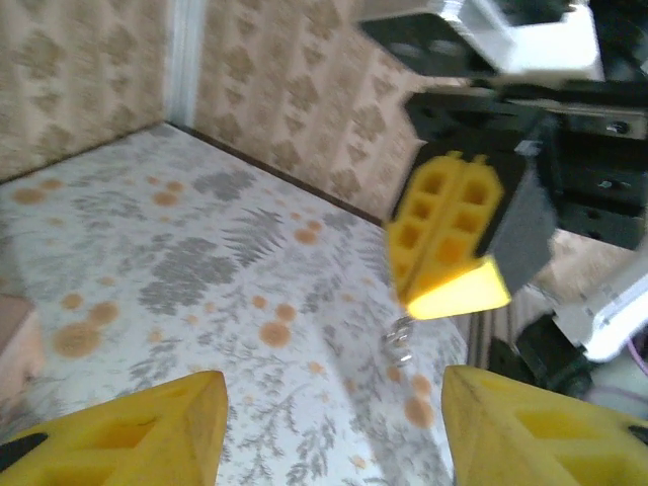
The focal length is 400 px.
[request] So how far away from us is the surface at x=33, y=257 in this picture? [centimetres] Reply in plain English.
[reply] The surface at x=33, y=257 is at a depth of 48.2 cm.
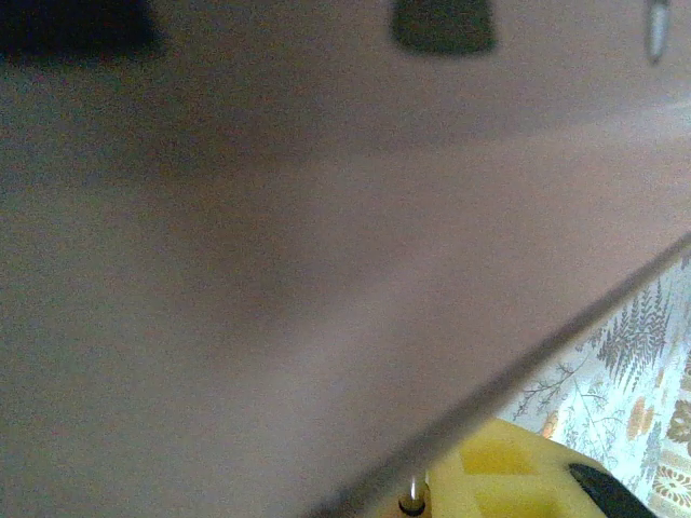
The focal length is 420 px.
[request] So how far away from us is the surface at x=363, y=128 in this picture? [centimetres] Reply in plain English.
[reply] The surface at x=363, y=128 is at a depth of 12.0 cm.
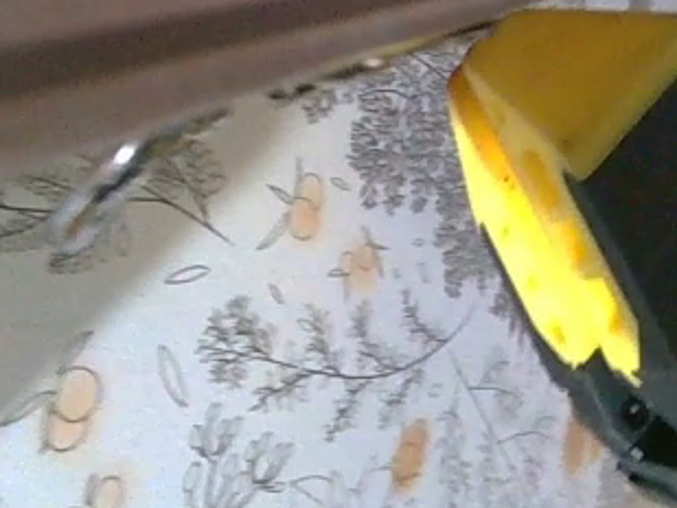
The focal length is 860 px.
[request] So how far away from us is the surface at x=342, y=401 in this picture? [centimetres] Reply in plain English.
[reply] The surface at x=342, y=401 is at a depth of 20.9 cm.
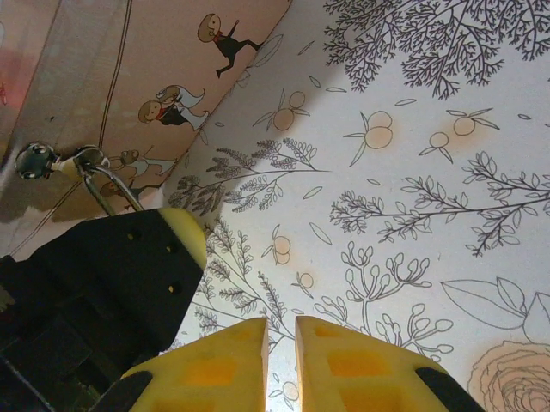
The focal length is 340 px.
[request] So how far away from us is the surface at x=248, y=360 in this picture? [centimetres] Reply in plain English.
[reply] The surface at x=248, y=360 is at a depth of 6.7 cm.
